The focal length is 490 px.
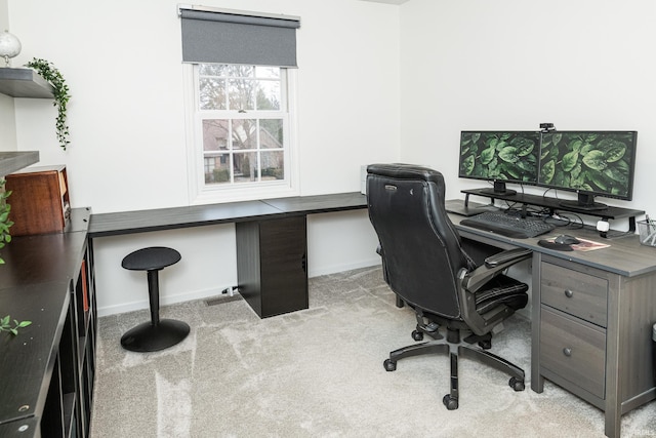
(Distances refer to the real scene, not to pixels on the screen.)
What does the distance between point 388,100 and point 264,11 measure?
1.33 metres

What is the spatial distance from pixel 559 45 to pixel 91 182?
122 inches

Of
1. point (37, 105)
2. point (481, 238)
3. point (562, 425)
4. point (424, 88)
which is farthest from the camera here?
point (424, 88)

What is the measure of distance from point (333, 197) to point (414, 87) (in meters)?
1.20

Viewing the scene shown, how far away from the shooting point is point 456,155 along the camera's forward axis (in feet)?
12.4

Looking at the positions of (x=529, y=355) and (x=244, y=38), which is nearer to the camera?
(x=529, y=355)

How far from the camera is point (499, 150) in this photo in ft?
9.96

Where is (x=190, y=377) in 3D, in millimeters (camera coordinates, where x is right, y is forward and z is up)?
(-724, 2549, -834)

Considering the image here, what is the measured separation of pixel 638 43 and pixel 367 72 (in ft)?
7.03

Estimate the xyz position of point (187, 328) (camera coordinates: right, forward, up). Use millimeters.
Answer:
(-907, 3125, -706)

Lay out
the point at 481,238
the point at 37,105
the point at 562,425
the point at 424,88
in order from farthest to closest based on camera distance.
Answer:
the point at 424,88 → the point at 37,105 → the point at 481,238 → the point at 562,425

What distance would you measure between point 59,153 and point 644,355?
3.44m

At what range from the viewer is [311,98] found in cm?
397

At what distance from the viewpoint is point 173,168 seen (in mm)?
3527

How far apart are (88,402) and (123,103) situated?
2026mm

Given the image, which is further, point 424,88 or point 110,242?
point 424,88

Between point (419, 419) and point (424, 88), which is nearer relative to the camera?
point (419, 419)

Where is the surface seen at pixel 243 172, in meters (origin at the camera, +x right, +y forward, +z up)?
(-0.67, 3.87, 0.37)

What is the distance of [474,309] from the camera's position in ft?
7.26

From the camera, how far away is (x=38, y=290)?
157 centimetres

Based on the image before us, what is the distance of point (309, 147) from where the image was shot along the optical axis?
4031mm

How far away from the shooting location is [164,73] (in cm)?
340

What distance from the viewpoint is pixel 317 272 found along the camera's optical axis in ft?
13.9
